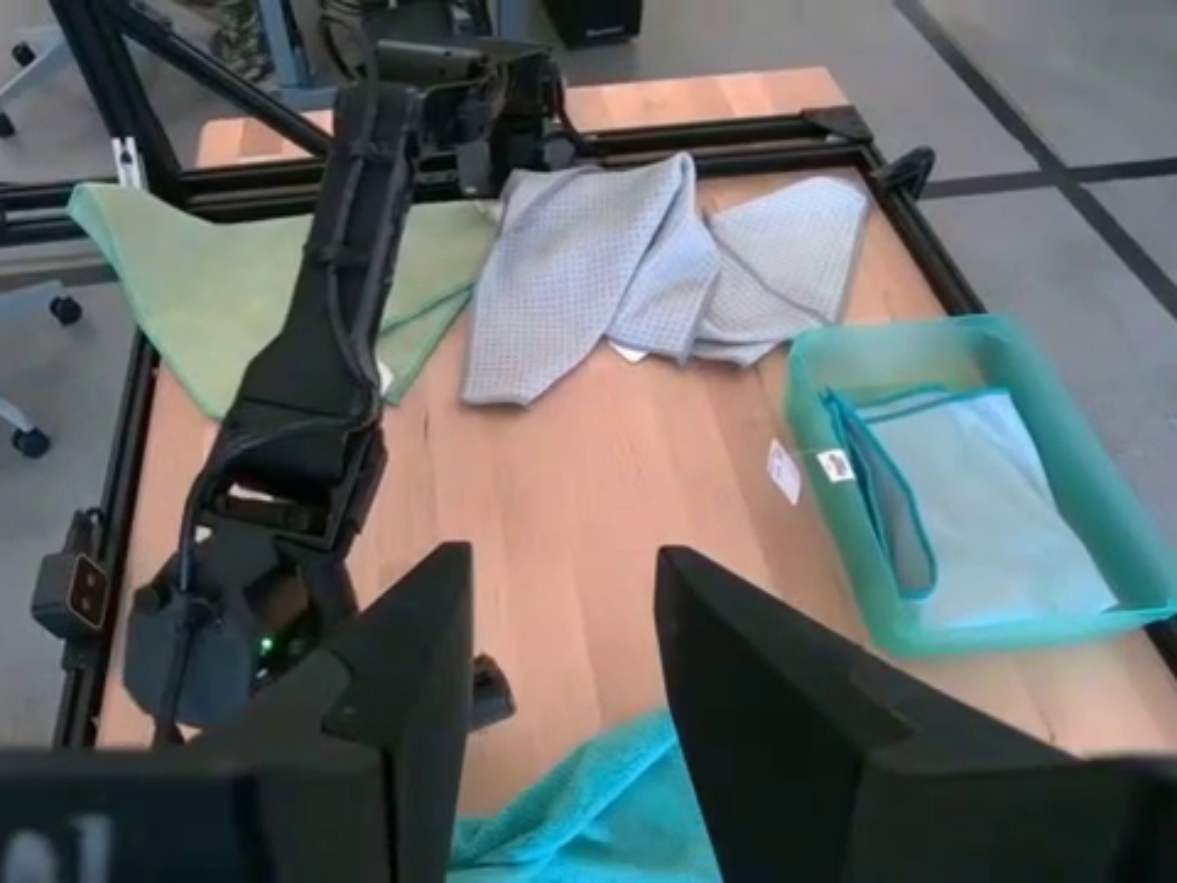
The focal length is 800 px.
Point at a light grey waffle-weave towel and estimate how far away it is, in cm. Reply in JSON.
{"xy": [614, 268], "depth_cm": 71.7}
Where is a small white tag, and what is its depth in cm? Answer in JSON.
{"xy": [783, 469], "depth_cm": 56.1}
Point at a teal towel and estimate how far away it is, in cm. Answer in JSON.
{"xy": [604, 822], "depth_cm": 48.3}
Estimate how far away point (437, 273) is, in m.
0.762
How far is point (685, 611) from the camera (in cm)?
9.2
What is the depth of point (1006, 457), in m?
0.607
